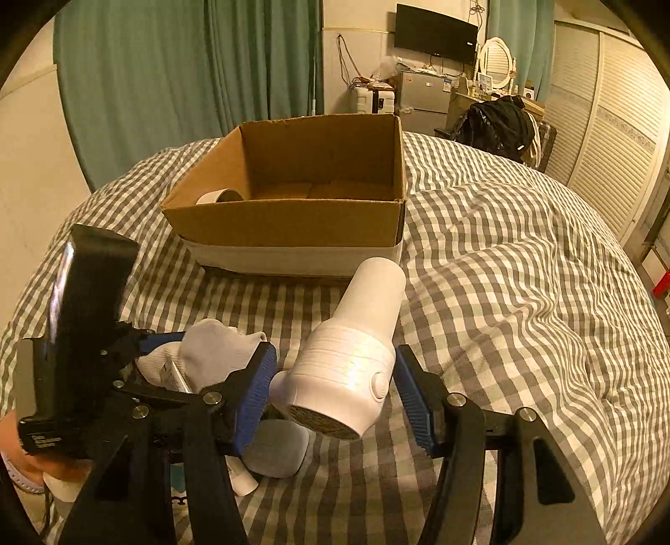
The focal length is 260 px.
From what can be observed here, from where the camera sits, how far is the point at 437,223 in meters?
0.28

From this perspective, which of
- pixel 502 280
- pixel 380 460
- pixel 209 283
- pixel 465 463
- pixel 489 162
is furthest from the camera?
pixel 489 162

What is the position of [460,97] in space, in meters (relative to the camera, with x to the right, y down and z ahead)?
(1.024, -1.496, 1.529)

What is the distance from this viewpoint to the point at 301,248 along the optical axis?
21.3 centimetres

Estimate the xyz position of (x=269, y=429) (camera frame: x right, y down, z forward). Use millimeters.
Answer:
(-49, 112, 167)

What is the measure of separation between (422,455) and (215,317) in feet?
0.74

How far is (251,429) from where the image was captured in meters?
0.07

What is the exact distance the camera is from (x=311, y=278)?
0.829ft

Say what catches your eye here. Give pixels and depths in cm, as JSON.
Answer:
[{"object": "white hair dryer", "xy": [352, 361], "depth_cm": 9.5}, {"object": "small grey pouch", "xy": [276, 449], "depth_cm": 15.3}, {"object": "grey-and-white checked blanket", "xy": [522, 293], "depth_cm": 19.2}, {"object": "open cardboard box", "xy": [301, 201], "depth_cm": 17.4}]

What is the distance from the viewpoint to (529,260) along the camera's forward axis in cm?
21.7

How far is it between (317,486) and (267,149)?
38.2 cm

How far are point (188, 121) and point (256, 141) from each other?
1569mm

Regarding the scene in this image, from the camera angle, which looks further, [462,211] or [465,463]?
[462,211]

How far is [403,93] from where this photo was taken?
4.721ft

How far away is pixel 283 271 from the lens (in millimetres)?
245

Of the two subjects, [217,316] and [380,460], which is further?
[217,316]

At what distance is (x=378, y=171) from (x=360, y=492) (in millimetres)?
353

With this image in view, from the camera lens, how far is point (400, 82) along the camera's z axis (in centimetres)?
140.5
